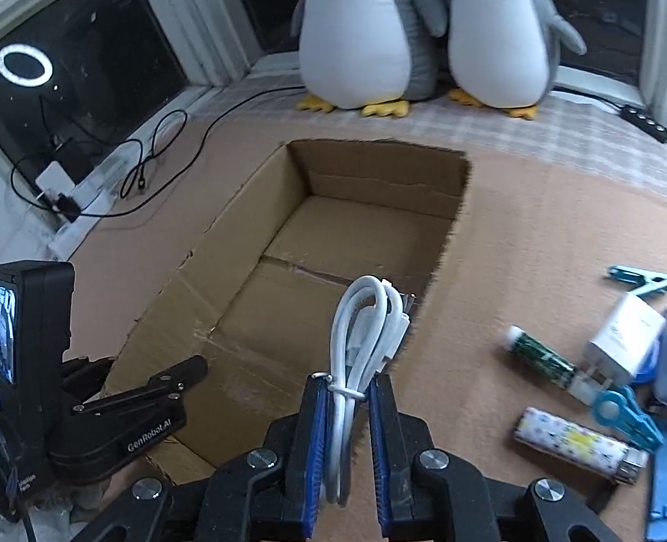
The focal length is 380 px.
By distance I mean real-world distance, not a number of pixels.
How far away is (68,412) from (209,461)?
109 mm

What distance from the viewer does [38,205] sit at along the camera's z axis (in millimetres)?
425

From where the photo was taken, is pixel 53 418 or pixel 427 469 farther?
pixel 53 418

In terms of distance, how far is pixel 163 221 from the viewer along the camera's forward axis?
16.30 inches

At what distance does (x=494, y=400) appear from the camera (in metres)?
0.202

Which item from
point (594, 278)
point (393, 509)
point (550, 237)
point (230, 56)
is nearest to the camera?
point (393, 509)

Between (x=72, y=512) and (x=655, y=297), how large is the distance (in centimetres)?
40.5

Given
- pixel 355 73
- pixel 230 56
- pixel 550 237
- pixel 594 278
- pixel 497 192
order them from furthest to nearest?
pixel 230 56
pixel 355 73
pixel 497 192
pixel 550 237
pixel 594 278

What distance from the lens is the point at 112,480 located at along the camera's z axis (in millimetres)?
230

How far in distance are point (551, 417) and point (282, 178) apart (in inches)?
10.87

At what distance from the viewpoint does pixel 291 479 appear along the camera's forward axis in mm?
69

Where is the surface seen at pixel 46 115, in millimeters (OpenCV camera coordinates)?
(-423, -234, 397)

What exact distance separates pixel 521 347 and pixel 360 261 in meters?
0.135

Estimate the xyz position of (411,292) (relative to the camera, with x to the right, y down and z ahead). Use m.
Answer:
(0.054, 0.015, 0.257)

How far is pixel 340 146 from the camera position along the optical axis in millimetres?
297

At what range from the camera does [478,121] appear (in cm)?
37.4

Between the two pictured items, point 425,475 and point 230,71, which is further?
point 230,71

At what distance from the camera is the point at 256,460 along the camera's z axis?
7.3cm

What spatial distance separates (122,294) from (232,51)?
0.501 metres

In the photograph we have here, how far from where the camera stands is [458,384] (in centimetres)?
21.5

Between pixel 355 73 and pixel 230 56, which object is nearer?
pixel 355 73

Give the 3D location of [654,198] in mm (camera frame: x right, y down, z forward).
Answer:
(294, -72, 248)
